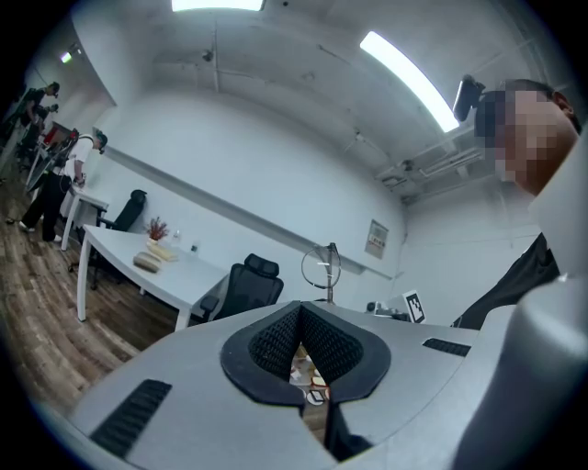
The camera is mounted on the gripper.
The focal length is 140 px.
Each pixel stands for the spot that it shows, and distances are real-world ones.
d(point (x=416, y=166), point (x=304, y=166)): 1.70 metres
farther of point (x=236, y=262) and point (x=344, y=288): Point (x=344, y=288)
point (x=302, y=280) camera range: 1.72 metres
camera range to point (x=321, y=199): 1.75 metres
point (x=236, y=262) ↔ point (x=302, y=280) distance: 0.84 metres
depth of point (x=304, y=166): 1.73 metres
